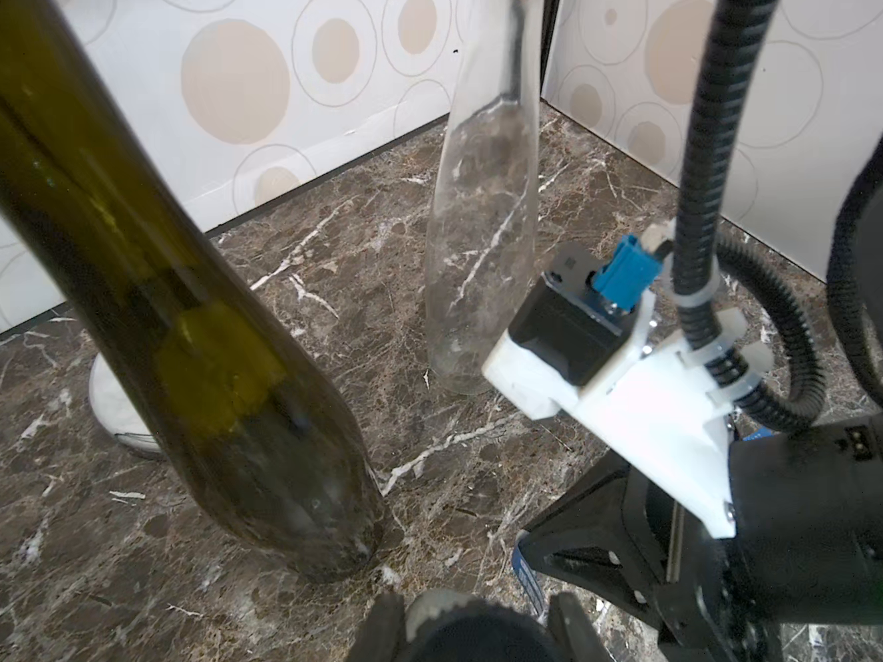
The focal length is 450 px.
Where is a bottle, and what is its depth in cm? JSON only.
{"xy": [476, 208], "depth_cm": 25.0}
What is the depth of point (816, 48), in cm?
45.6
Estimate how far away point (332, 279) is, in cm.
44.5
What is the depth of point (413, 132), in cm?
58.2
